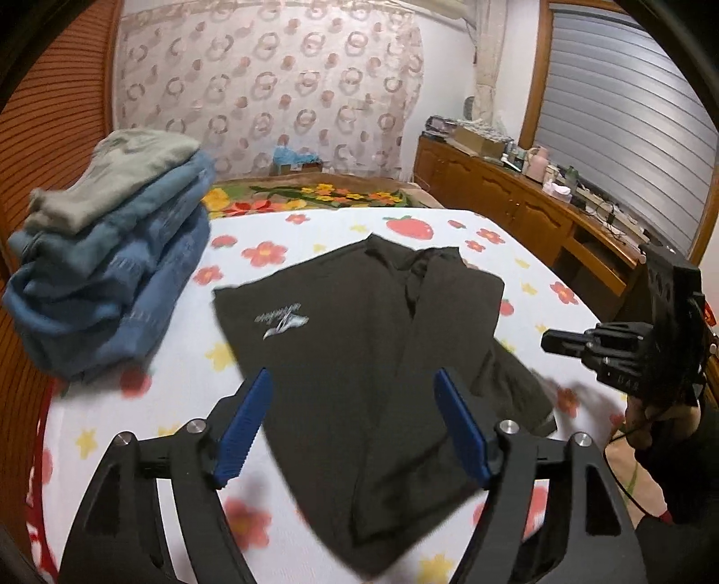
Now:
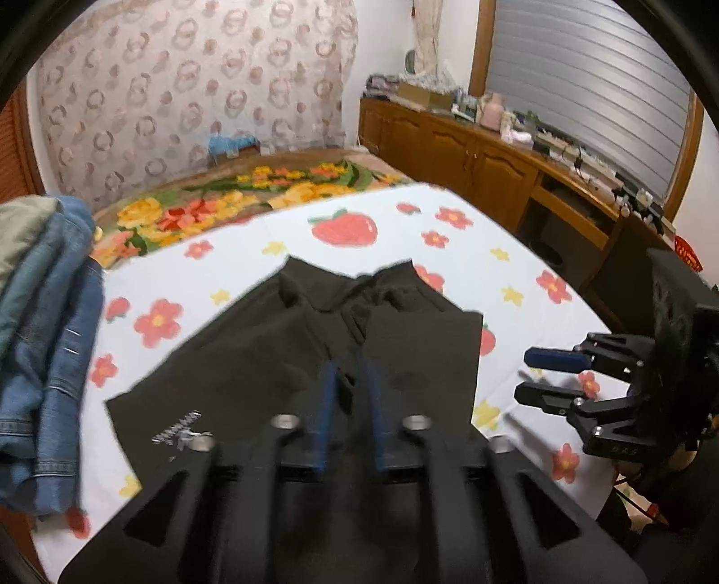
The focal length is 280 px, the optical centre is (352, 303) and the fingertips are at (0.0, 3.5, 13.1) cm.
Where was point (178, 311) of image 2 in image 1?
[283, 250]
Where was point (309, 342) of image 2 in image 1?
[388, 278]
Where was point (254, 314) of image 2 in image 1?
[346, 260]
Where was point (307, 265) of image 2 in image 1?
[385, 240]
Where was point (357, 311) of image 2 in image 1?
[421, 267]
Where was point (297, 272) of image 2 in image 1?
[380, 240]
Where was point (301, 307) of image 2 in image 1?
[382, 261]
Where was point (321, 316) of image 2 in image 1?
[396, 270]
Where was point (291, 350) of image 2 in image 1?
[376, 280]
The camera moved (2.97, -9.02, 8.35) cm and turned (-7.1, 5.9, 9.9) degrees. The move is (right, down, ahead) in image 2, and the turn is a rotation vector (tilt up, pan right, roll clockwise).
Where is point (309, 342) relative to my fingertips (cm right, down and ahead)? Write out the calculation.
Match in image 1: (388, 278)
Lens distortion: small
Without the rotation = (388, 278) rotated by (7.1, -5.9, -9.9) degrees = (352, 239)
Parallax in y = 239 - 342 = -103 px
Pixels from centre = 239 - 303 = -64 px
Depth = (focal length * move down - pixels from centre * move ahead) / parallax = (280 * (-9.02) - (-64) * 8.35) / (-103) = (-2525.6 - (-534.4)) / (-103) = -1991.2 / (-103) = 19.3 cm
Right of the camera = (x - centre x) * depth / focal length = (309 - 352) * 19.3 / 280 = -3.0 cm
Down from the camera = (y - centre y) * depth / focal length = (342 - 303) * 19.3 / 280 = 2.7 cm
Offset = (right, down, depth) - fingertips = (-3.0, 2.7, 19.3) - (0.0, 3.5, 13.1) = (-3.0, -0.8, 6.2) cm
Between the fingers? no
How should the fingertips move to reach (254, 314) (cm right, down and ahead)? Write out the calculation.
Match in image 1: (346, 260)
Lens distortion: small
Without the rotation = (346, 260) rotated by (7.1, -5.9, -9.9) degrees = (306, 227)
Parallax in y = 227 - 314 = -87 px
Pixels from centre = 227 - 303 = -76 px
Depth = (focal length * move down - pixels from centre * move ahead) / parallax = (280 * (-9.02) - (-76) * 8.35) / (-87) = (-2525.6 - (-634.6)) / (-87) = -1891 / (-87) = 21.7 cm
Right of the camera ≈ -8.0 cm
Down from the camera ≈ 0.9 cm
Offset = (right, down, depth) - fingertips = (-8.0, 0.9, 21.7) - (0.0, 3.5, 13.1) = (-8.0, -2.6, 8.6) cm
Between the fingers? no
